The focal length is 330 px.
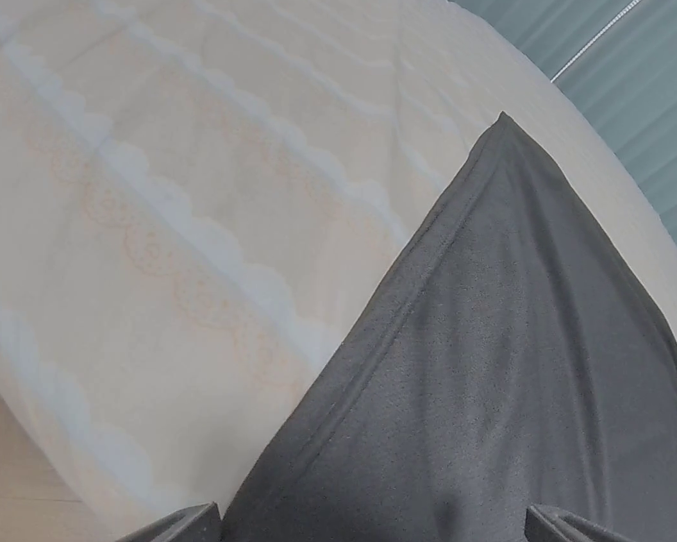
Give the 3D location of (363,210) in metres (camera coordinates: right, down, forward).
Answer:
(0.012, -0.030, 0.167)

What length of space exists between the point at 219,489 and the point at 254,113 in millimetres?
177

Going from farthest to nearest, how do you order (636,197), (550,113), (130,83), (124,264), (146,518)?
(636,197) → (550,113) → (130,83) → (124,264) → (146,518)

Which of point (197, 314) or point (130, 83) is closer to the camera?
point (197, 314)

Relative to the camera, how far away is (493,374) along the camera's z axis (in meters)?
0.15

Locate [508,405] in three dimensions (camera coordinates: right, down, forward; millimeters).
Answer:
(84, 64, 142)

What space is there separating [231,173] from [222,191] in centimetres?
1.2

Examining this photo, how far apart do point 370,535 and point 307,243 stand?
0.387ft

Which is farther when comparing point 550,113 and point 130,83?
point 550,113

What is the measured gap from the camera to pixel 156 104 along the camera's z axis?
156mm

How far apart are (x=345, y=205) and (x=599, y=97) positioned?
1.64 m

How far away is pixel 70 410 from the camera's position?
0.283 ft

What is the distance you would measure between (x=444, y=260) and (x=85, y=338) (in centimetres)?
16.2

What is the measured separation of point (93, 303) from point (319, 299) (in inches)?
3.24

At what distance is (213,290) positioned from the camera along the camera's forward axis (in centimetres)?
11.8

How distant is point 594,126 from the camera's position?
120.9 cm

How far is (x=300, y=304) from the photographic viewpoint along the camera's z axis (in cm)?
12.8

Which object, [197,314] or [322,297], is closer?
[197,314]

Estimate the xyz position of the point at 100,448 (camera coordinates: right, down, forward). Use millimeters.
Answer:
(-78, 51, 84)

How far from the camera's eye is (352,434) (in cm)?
10.9

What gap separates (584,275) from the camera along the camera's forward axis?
0.25 meters

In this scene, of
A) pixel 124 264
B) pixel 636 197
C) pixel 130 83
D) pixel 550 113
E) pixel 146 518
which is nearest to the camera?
pixel 146 518

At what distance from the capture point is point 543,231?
244mm
